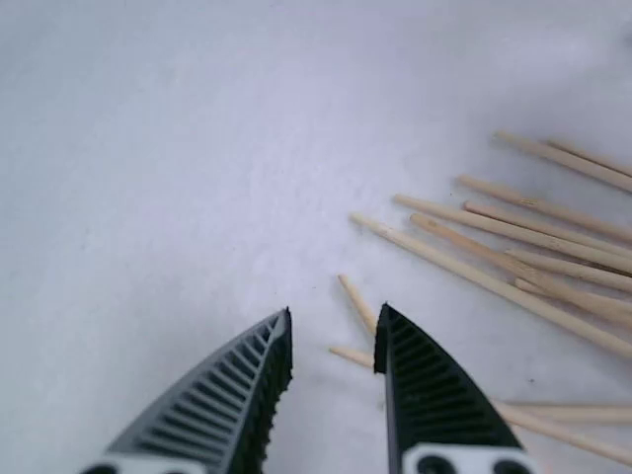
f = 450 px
the loose chopsticks @ [536, 261] camera distance:
0.175 metres.
depth of the spot at pixel [295, 399]:
0.171 metres.
camera depth of the spot at pixel [77, 63]:
0.297 metres.
lens-to-spot at pixel [176, 115] distance:
0.255 metres.
farther item, the spot at pixel [31, 61] vs the spot at pixel [472, 236]:
The spot at pixel [31, 61].
lens-to-spot at pixel [412, 226] distance:
0.194 metres.
